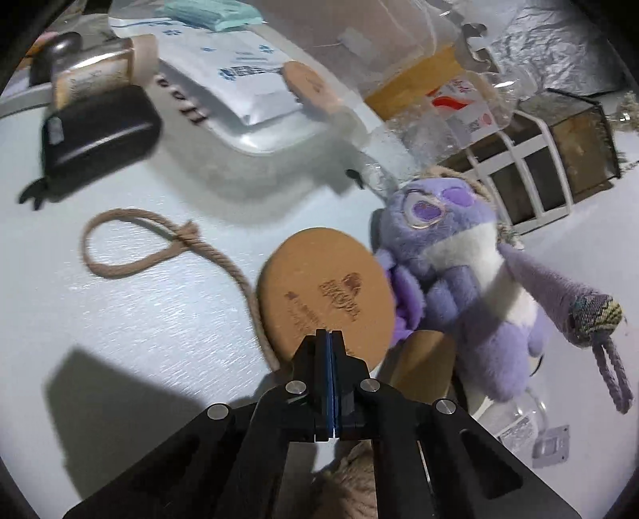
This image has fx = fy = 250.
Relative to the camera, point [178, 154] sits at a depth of 5 inches.
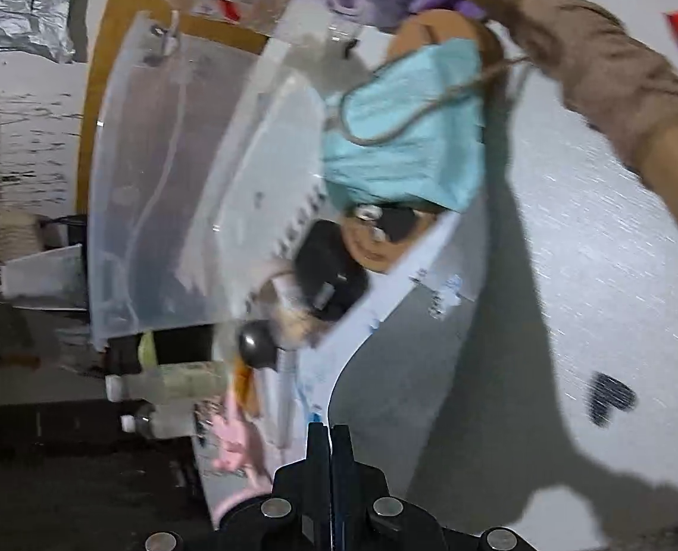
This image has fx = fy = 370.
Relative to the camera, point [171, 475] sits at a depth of 75 inches.
